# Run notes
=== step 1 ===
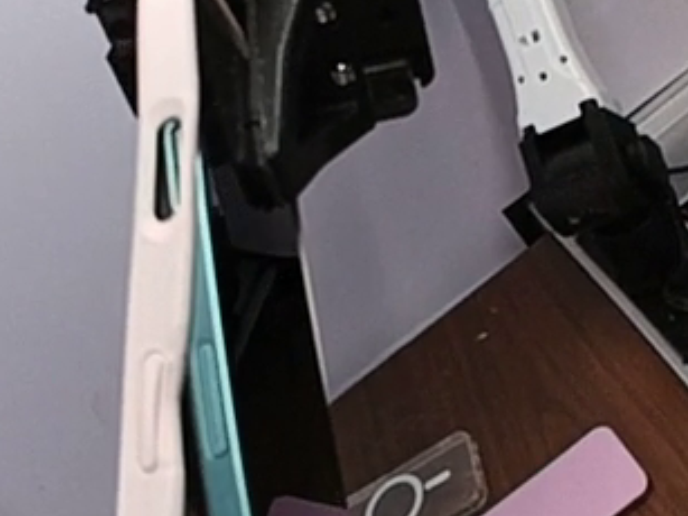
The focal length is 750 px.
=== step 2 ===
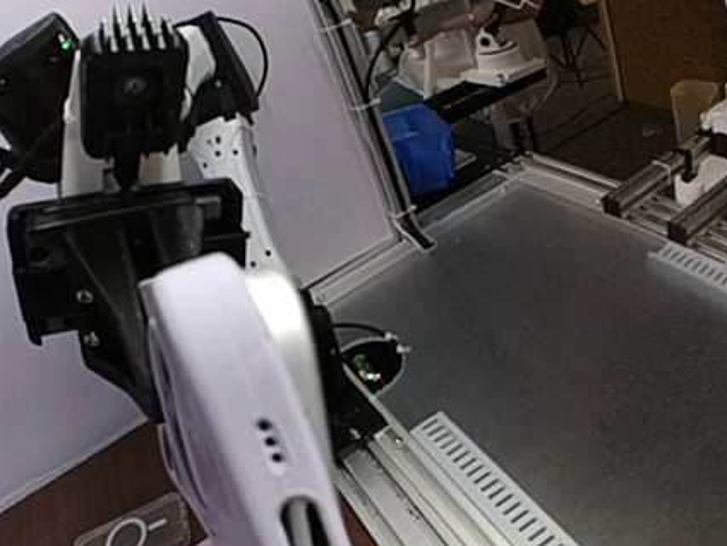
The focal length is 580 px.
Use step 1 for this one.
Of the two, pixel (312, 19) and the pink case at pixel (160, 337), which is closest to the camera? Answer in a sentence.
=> The closer one is the pink case at pixel (160, 337).
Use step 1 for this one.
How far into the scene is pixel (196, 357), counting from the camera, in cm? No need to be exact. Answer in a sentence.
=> It's about 11 cm away.
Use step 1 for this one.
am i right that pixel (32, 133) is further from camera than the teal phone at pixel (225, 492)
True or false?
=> True.
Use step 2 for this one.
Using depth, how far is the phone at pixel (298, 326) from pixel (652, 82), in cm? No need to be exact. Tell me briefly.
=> 312 cm or so.
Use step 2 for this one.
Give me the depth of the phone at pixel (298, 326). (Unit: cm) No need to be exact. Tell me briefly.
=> Maybe 8 cm.
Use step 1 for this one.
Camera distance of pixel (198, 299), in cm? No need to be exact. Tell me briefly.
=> About 12 cm from the camera.
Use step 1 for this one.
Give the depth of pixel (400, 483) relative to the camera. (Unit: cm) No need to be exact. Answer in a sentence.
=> Pixel (400, 483) sits about 57 cm away.
